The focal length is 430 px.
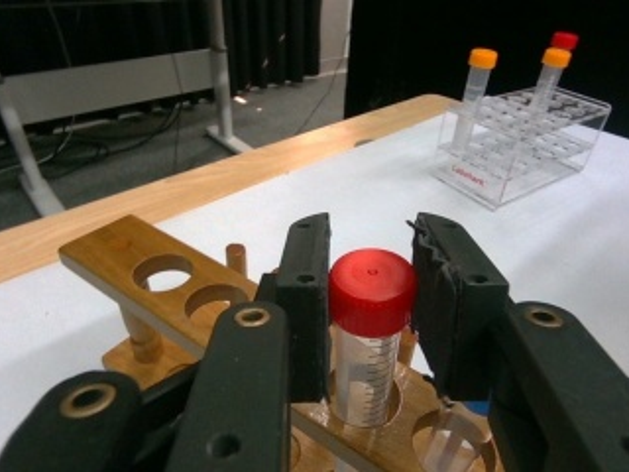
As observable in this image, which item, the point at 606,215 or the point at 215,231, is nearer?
the point at 215,231

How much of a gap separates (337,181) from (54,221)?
252 millimetres

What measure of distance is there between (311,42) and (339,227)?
98.31 inches

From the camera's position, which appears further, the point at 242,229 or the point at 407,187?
the point at 407,187

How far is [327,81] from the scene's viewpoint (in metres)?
2.705

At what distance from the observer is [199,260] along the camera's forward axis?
17.8 centimetres

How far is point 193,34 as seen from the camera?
205.8 centimetres

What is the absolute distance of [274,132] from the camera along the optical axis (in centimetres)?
205.4

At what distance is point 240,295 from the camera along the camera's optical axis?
6.49 inches

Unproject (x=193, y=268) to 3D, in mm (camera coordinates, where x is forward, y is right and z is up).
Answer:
(173, -48, -13)

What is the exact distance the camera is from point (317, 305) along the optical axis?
76mm

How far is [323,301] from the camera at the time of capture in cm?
7.7

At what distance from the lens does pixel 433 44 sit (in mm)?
1372

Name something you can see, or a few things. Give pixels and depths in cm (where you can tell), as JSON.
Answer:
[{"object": "red-capped tube", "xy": [368, 295], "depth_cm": 8.6}, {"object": "clear plastic rack", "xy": [506, 172]}]

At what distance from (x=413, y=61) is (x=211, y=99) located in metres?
1.242

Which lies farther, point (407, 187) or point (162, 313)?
point (407, 187)

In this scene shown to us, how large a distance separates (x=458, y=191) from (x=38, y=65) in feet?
5.923

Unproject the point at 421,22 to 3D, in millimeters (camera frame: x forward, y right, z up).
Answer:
(1381, 352, 699)
